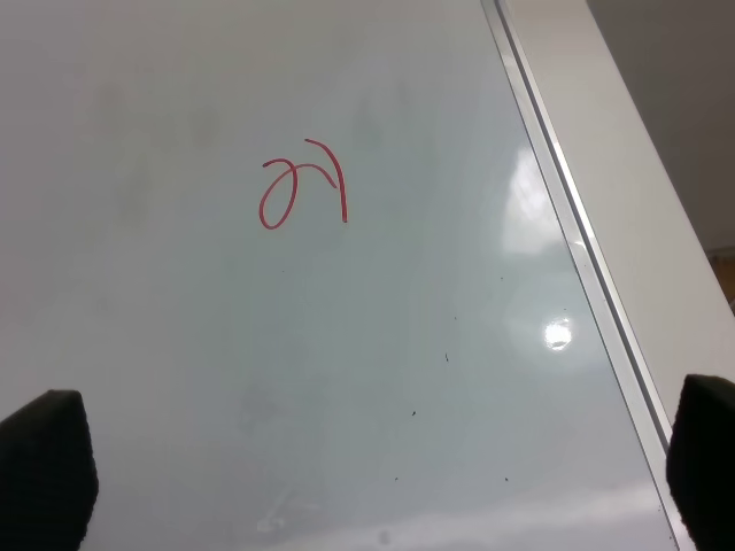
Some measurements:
The side-to-side move that centers the gripper on the notes at (295, 181) is 0.049 m to the left.
The camera is separated from the notes at (295, 181) by 0.460 m.
